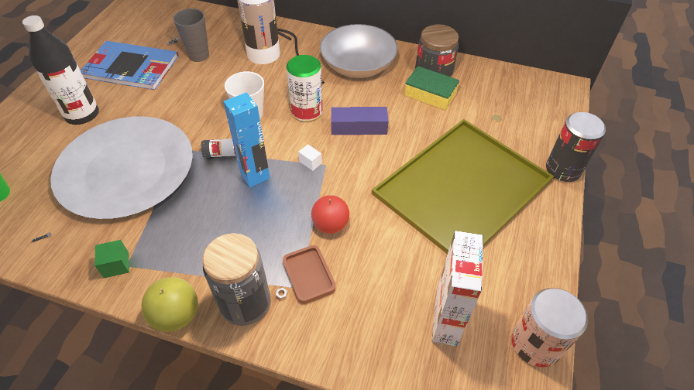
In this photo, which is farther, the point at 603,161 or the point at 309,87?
the point at 603,161

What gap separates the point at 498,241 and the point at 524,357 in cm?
20.7

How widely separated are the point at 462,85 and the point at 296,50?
0.387m

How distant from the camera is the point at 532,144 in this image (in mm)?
1021

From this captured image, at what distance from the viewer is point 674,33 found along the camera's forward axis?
2.309m

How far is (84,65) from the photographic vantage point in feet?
3.756

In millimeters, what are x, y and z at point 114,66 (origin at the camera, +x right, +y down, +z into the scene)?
(-516, -286, 1144)

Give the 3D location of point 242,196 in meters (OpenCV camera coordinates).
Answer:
(-0.190, 0.004, 0.935)

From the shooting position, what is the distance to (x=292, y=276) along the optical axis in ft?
2.696

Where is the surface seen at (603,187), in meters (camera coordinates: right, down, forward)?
(0.875, -0.025, 1.756)

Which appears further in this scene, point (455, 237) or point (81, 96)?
point (81, 96)

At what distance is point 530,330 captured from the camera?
69.3 cm

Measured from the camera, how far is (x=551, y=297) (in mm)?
693

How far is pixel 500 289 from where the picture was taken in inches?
32.41

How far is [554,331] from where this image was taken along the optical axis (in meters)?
0.663

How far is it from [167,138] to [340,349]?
0.542 metres

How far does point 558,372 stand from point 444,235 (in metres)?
0.271

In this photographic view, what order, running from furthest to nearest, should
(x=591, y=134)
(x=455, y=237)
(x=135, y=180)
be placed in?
(x=135, y=180) > (x=591, y=134) > (x=455, y=237)

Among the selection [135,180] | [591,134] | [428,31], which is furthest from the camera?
[428,31]

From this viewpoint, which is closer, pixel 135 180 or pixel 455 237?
pixel 455 237

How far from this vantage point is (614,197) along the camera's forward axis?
172.9 centimetres

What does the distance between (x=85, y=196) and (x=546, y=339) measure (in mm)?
792

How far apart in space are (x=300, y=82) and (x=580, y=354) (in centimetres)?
105.5
